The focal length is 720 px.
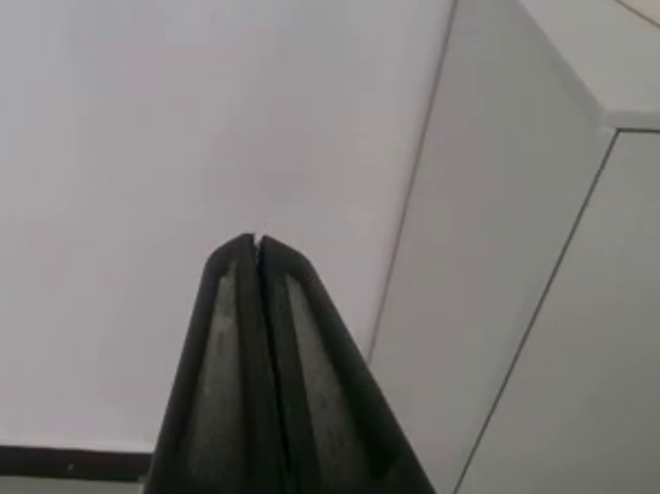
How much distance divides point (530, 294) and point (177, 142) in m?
0.397

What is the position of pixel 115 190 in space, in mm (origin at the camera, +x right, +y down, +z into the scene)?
(-235, -62, 763)

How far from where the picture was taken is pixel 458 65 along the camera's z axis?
662mm

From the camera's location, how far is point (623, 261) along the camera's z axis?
489 millimetres

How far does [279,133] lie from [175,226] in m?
0.161

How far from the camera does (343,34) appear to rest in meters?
0.700

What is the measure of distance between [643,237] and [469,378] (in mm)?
184

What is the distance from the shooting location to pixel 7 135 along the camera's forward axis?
27.79 inches

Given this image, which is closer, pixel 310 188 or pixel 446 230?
pixel 446 230

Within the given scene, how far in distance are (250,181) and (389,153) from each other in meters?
0.148

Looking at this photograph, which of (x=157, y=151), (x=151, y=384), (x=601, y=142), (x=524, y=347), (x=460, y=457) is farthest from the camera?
(x=151, y=384)

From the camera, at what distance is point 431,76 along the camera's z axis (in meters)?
0.733

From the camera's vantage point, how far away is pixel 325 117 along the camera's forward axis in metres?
0.746

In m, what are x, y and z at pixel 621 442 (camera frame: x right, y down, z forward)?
(0.228, 0.157, 0.616)

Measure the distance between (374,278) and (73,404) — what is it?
45.7 cm

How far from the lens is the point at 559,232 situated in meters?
0.475

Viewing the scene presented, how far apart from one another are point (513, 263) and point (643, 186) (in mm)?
106

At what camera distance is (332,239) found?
0.839 m

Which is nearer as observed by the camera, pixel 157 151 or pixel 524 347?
pixel 524 347

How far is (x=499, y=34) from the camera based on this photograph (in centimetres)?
57.2

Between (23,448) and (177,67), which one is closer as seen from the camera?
(177,67)

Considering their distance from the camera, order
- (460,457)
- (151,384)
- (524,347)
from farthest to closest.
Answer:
(151,384)
(460,457)
(524,347)

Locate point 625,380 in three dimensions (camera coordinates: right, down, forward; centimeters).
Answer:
(21.1, 9.9, 56.8)
